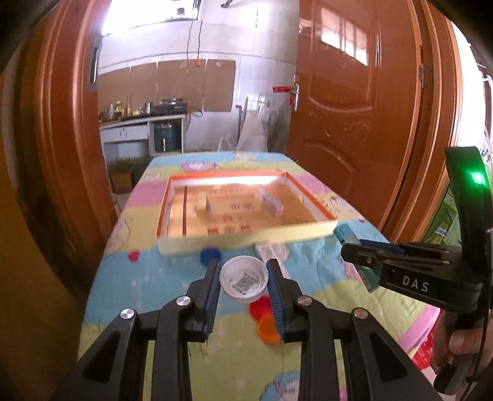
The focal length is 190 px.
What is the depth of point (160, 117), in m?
1.378
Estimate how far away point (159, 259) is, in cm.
24.7
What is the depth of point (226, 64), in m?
1.634
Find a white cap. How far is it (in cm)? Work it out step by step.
Position in the image: (244, 281)
Opposite edges: (240, 300), (247, 255)
Span in pixels = √((247 − 240)² + (300 − 255)²) = 46 px
Physical span ≈ 2.9 cm
Depth = focal length × physical span / span in pixels = 190 × 2.9 / 46 = 12.0 cm
